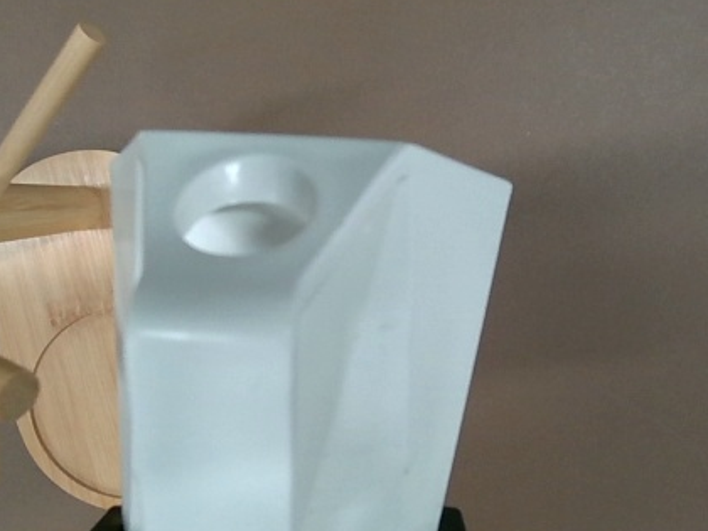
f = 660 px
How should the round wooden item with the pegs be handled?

Lift it gently, avoiding strain on the pegs.

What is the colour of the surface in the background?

The background surface is brown.

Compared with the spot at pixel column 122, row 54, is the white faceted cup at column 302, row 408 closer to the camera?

Yes

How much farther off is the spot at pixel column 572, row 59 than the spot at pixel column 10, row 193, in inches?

5.3

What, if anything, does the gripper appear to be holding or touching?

The gripper appears to be holding a white, angular object with a round opening.

